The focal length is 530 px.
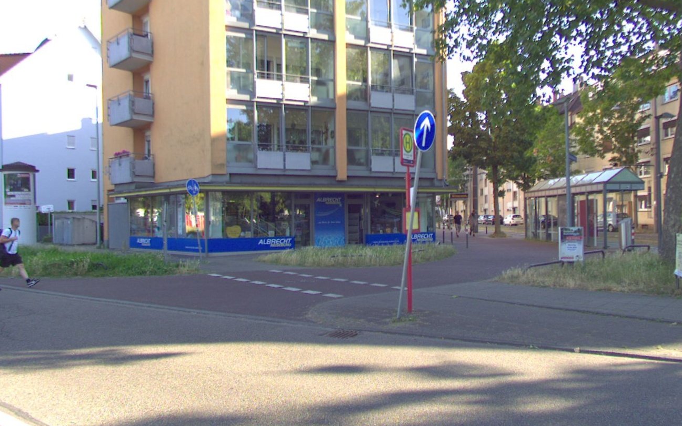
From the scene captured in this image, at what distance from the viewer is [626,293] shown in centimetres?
1051

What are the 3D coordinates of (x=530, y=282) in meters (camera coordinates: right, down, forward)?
(4.49, 1.59, 12.34)

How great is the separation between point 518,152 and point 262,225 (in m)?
18.0

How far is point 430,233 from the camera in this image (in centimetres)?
2506

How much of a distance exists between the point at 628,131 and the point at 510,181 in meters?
22.7

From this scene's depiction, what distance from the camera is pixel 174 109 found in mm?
22935

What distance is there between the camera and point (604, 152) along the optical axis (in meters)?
42.3

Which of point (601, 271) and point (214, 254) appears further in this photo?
point (214, 254)

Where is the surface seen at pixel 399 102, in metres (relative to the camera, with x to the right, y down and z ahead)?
(2.59, -4.77, 23.25)

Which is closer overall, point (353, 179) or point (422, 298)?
point (422, 298)

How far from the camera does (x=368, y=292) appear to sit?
11.7 metres

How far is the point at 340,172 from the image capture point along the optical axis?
2195 centimetres

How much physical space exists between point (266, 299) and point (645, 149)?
4279cm

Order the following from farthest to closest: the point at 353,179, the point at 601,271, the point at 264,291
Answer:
the point at 353,179, the point at 601,271, the point at 264,291

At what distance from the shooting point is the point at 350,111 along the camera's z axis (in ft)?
73.2

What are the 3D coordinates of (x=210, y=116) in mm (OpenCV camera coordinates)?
(-4886, -3513, 19782)

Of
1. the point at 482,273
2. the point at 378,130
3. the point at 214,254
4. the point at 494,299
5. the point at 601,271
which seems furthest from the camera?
the point at 378,130

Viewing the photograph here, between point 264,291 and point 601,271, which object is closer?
point 264,291

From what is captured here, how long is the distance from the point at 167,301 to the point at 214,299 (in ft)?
3.04

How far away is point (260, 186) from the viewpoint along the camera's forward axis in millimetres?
20342

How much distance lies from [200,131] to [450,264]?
1119cm

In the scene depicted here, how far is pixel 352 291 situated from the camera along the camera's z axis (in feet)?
38.4

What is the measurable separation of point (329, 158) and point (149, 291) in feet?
38.6
